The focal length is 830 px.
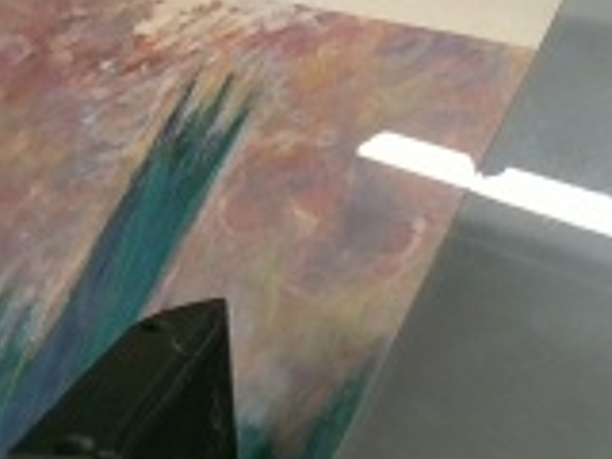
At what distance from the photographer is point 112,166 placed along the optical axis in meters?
0.130

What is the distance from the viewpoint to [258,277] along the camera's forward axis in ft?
0.341

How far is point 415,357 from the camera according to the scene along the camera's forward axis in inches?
3.61

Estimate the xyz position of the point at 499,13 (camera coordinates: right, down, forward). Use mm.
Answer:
(25, -28, 109)

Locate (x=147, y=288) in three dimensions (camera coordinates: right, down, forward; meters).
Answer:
(-0.020, 0.008, 0.113)

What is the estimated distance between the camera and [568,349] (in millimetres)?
86

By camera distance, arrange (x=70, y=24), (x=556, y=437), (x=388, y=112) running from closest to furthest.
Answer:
(x=556, y=437) < (x=388, y=112) < (x=70, y=24)

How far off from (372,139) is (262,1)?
0.040 metres

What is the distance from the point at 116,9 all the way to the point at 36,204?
4.0 centimetres

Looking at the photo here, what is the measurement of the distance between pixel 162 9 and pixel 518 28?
0.066 m

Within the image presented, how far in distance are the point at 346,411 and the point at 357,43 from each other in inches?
2.11

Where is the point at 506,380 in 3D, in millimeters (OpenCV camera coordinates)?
(22, 16, 87)

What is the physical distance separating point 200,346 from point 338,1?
0.213ft

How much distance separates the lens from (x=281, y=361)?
3.82 inches

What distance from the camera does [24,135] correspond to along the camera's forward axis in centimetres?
14.7

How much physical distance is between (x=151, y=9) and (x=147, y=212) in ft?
0.146

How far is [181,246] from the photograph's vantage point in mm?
113

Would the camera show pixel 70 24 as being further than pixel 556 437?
Yes

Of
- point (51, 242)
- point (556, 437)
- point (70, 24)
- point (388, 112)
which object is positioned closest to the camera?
point (556, 437)

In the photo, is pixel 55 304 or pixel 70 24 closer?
pixel 55 304

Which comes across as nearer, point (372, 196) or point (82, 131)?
point (372, 196)

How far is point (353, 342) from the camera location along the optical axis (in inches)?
3.72

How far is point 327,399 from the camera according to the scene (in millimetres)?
93
